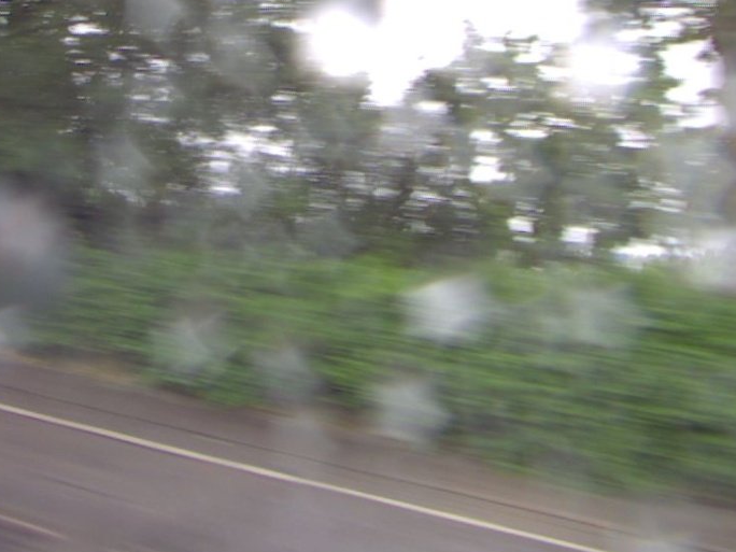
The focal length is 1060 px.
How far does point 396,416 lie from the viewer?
29.1 ft

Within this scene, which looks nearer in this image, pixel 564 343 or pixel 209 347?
pixel 564 343

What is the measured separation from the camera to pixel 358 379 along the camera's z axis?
8846 mm

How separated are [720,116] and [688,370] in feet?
6.78

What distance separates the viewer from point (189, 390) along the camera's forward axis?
9218 millimetres

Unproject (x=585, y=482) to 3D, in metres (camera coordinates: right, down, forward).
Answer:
(1.49, 1.41, 8.13)

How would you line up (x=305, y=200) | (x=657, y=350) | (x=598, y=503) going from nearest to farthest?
(x=598, y=503)
(x=657, y=350)
(x=305, y=200)

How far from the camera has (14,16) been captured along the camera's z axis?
50.8 ft

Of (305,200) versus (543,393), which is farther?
(305,200)

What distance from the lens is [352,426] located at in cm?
894

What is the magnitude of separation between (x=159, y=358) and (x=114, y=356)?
2.50 ft

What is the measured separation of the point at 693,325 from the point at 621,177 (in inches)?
285

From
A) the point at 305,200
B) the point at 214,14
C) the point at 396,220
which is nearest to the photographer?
the point at 305,200

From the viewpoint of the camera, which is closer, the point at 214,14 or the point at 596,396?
the point at 596,396

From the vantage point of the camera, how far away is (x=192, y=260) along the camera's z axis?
33.5 feet

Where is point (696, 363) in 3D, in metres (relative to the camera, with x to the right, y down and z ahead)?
(2.21, 0.57, 8.03)

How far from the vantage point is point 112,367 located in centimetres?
975

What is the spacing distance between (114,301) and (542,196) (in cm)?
624

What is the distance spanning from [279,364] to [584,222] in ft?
27.1

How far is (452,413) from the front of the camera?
847 centimetres

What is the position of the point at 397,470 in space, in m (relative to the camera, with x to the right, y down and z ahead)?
(0.18, 1.33, 7.84)

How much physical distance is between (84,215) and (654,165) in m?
7.24

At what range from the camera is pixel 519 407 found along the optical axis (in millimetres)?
8407
